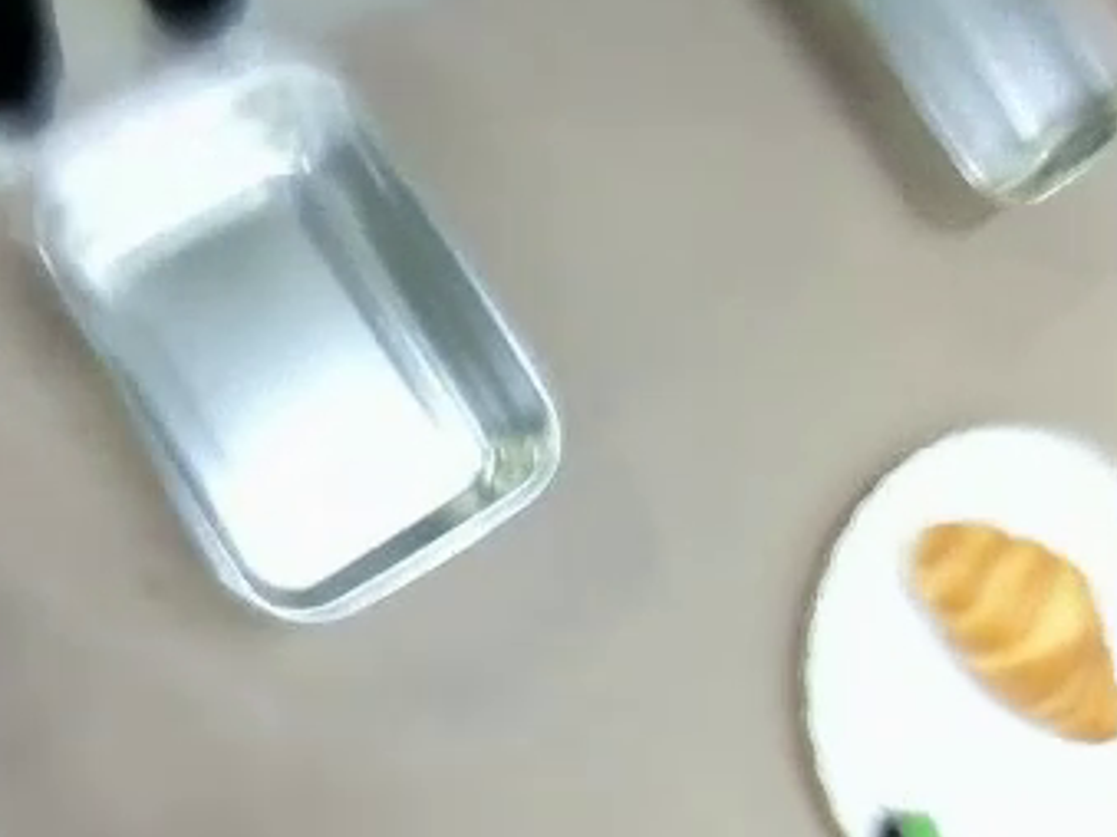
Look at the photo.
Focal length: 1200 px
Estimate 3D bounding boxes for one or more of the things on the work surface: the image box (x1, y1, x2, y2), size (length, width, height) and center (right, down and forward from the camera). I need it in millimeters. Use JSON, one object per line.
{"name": "silver metal tray", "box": [40, 49, 560, 623], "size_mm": [199, 127, 51], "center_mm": [-99, -32, 424]}

